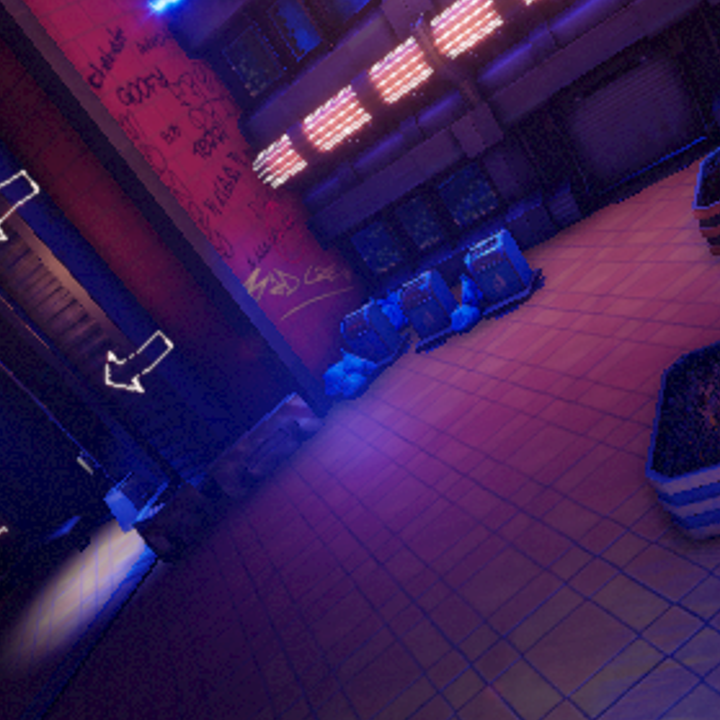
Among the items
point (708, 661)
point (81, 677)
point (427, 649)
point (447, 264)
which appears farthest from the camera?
point (447, 264)

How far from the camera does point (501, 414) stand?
12.8 m

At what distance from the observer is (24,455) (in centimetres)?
2267

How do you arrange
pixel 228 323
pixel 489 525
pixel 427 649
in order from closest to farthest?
pixel 427 649, pixel 489 525, pixel 228 323

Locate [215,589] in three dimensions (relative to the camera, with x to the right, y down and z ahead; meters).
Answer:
(-2.52, 4.03, 13.96)

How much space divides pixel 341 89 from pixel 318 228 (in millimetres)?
3134

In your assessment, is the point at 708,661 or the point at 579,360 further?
the point at 579,360

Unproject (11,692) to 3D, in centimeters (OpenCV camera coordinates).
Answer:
(-711, 677, 1598)

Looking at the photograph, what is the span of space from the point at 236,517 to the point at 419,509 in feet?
18.7

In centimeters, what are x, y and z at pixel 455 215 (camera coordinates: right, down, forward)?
(220, -306, 1994)

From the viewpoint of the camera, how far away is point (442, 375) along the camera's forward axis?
1572 centimetres

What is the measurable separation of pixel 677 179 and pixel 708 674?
12251 mm

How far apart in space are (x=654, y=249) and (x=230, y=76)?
10.4m

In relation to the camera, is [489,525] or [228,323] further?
[228,323]

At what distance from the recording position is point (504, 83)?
1773 centimetres

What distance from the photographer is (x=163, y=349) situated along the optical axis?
18.4 metres

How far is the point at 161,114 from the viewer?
18.0 m

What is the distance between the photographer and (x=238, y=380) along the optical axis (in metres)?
18.7

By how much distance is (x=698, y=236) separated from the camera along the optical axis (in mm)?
13797

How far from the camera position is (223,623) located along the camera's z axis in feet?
41.5

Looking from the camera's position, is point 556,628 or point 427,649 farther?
point 427,649

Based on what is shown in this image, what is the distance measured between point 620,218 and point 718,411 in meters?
9.47

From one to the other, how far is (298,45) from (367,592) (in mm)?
12840
